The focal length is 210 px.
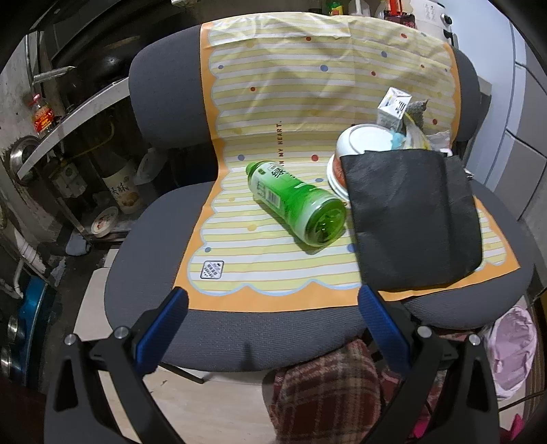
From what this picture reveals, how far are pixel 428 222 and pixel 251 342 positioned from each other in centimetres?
24.2

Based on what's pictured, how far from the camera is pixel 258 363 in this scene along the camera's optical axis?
0.642 feet

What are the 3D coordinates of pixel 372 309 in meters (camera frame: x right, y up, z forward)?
(0.051, -0.040, 0.093)

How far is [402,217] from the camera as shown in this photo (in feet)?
0.676

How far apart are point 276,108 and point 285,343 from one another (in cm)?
39.3

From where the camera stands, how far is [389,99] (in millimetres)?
248

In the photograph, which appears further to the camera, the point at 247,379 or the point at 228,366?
the point at 247,379

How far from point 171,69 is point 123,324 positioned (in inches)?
18.27

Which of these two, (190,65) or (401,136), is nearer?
(401,136)

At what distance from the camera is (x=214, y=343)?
203mm

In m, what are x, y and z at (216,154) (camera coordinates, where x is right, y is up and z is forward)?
(-0.124, 0.170, 0.434)

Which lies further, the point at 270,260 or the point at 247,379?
the point at 247,379

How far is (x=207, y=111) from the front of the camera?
359mm

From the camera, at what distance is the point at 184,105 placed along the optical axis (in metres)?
0.344

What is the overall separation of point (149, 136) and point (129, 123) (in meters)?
0.699

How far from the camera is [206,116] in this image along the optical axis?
367mm

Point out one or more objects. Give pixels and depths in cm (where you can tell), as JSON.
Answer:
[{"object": "white bowl", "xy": [363, 144], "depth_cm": 26.5}, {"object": "small carton", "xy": [393, 106], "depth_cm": 24.5}, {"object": "pink trash bag", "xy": [513, 344]}, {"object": "flat black bag", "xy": [410, 219], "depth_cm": 20.3}, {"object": "grey chair", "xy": [239, 337], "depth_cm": 20.5}, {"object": "striped yellow mat", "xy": [260, 260], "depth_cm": 27.0}]

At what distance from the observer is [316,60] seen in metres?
0.293
